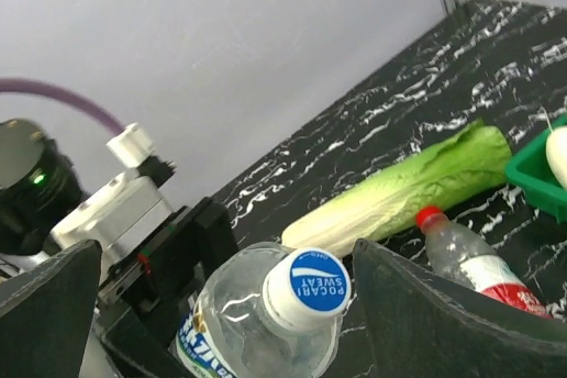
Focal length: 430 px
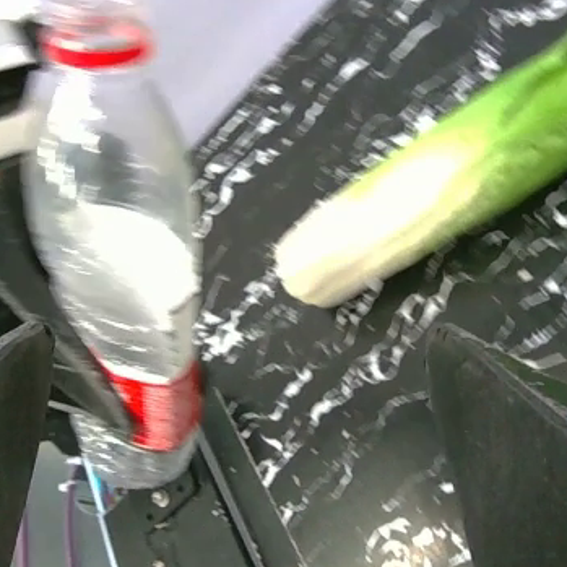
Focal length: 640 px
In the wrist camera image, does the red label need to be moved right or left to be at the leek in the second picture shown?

right

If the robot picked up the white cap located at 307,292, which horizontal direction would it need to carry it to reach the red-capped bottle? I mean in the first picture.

right

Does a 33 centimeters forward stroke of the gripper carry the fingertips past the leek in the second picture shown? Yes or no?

Yes

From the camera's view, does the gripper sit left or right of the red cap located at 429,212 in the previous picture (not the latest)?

left

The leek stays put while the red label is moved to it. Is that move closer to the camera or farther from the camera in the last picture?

farther

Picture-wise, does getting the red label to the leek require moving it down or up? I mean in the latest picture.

up

